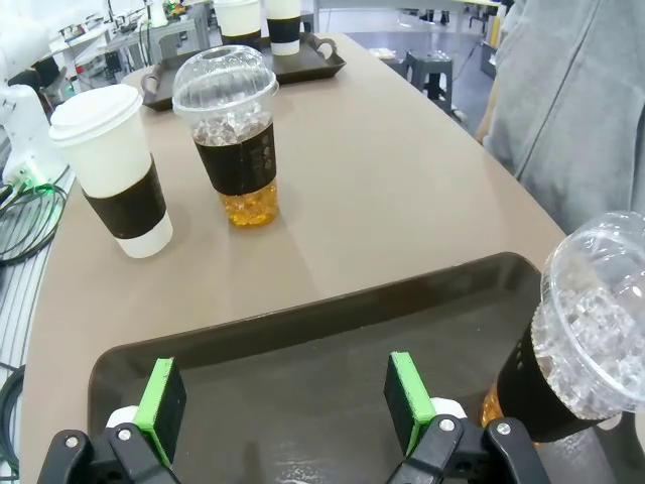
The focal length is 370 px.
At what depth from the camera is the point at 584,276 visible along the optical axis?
0.123 meters

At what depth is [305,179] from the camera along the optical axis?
1.396 ft

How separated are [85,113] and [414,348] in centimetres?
32.4

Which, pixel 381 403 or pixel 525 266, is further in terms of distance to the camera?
pixel 525 266

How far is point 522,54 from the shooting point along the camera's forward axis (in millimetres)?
384

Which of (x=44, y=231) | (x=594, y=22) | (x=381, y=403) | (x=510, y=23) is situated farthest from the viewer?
(x=44, y=231)

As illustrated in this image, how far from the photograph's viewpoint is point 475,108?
2.441m

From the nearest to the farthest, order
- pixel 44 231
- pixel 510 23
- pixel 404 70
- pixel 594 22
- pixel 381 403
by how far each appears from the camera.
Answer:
pixel 381 403
pixel 594 22
pixel 510 23
pixel 44 231
pixel 404 70

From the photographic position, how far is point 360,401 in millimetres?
247

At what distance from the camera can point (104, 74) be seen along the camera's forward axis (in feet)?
7.513

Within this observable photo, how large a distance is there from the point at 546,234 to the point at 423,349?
21.2cm

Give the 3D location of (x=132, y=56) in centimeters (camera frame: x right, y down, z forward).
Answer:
(-133.1, -135.7, 205.0)

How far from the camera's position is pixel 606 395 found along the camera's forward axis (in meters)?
0.102

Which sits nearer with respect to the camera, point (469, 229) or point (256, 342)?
point (256, 342)

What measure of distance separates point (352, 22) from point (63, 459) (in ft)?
17.131

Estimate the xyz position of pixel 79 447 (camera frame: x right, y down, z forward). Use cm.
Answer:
(-6.2, 5.0, 6.8)

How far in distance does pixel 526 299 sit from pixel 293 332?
20.6 centimetres

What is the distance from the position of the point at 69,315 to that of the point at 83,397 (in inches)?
3.85

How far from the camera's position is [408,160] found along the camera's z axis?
1.463 ft

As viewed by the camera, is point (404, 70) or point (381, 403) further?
point (404, 70)

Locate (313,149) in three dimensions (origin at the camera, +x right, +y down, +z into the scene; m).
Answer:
(-0.012, -0.134, 0.470)

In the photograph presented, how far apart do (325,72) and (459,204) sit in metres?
0.393

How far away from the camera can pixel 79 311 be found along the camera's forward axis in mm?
306
